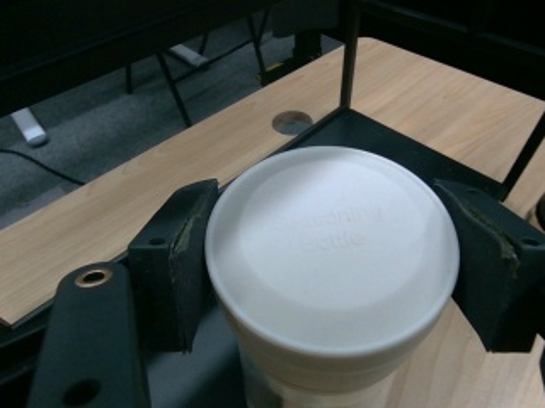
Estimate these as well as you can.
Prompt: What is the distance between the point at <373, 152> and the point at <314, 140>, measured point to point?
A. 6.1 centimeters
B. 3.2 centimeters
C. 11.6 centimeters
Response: A.

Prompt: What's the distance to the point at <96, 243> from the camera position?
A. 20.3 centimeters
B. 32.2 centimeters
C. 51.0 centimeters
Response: B.

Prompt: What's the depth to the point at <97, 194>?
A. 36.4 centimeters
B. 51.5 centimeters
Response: A.

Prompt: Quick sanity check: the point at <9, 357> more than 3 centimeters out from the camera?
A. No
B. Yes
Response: B.

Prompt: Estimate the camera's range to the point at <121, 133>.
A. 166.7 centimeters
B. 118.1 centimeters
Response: A.

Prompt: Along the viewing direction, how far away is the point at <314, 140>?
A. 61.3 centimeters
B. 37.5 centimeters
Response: B.

